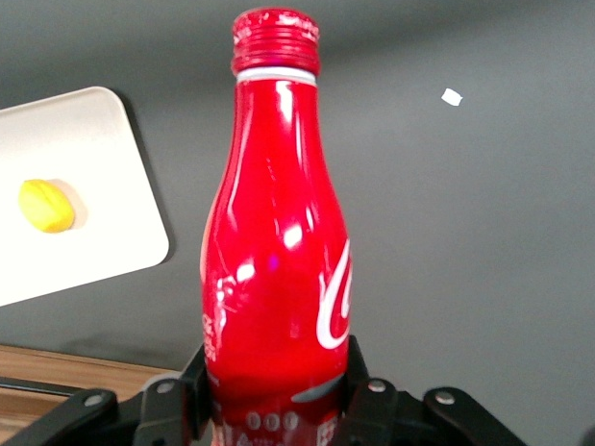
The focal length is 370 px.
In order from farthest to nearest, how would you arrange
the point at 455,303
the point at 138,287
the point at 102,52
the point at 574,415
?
1. the point at 574,415
2. the point at 455,303
3. the point at 138,287
4. the point at 102,52

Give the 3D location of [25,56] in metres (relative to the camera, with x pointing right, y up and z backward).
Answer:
(-0.374, 0.230, -0.510)

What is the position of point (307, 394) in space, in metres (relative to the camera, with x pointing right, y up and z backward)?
(0.003, -0.051, -0.109)

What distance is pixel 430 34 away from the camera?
21.13 inches

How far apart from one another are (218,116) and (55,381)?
17.56 inches

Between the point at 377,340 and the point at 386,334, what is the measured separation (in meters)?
0.020

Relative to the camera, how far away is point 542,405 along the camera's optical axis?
65.8 cm

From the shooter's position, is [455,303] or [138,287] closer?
[138,287]

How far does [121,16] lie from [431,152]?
48.4 centimetres

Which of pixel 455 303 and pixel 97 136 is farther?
pixel 455 303

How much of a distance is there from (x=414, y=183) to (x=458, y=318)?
9.61 inches

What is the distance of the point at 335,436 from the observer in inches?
3.05

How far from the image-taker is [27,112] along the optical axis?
52.1 cm

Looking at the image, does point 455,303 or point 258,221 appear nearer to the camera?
point 258,221

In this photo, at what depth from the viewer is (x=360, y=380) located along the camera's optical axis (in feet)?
0.369

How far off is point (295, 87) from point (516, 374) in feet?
2.387

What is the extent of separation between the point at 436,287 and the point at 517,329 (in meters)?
0.170

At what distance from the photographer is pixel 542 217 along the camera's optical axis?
59.6 centimetres

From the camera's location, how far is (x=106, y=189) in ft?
1.789

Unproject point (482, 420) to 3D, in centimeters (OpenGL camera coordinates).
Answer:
(4.5, -4.8, -8.9)

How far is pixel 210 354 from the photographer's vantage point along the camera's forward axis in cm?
11.5

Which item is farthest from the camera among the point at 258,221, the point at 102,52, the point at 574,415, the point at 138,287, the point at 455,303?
the point at 574,415

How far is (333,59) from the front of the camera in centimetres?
53.5
